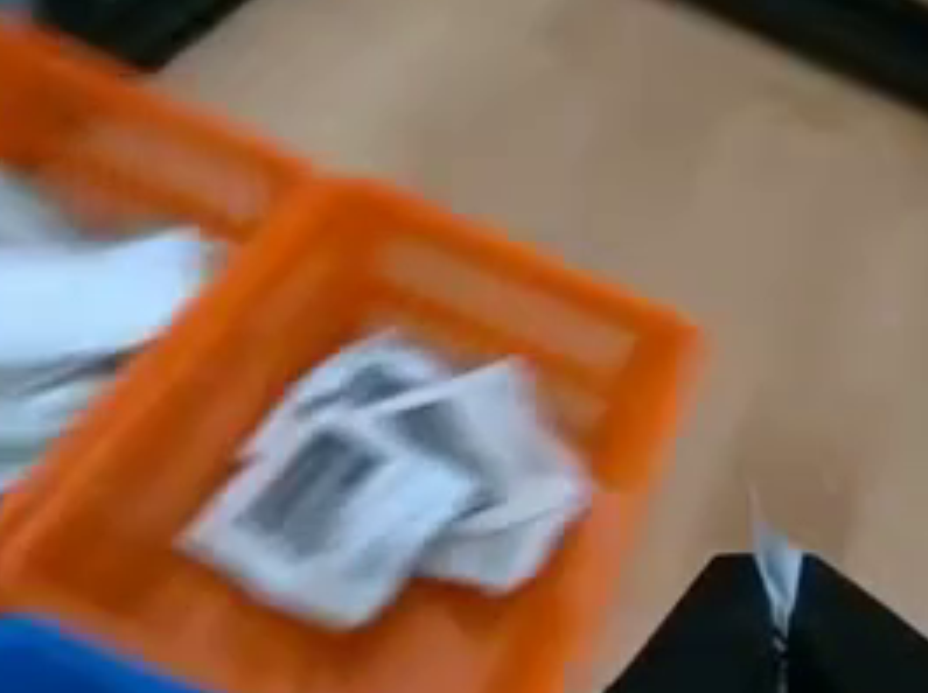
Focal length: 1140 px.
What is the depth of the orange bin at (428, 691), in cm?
25.8
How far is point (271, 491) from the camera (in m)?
0.292
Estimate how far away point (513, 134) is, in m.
0.440
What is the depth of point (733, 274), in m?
0.425
